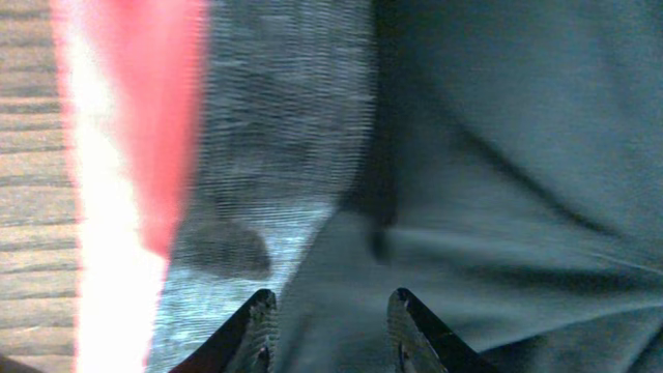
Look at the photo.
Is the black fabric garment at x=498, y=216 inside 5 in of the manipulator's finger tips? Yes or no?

yes

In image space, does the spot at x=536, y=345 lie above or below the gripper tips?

below

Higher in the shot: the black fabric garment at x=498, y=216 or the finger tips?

the black fabric garment at x=498, y=216

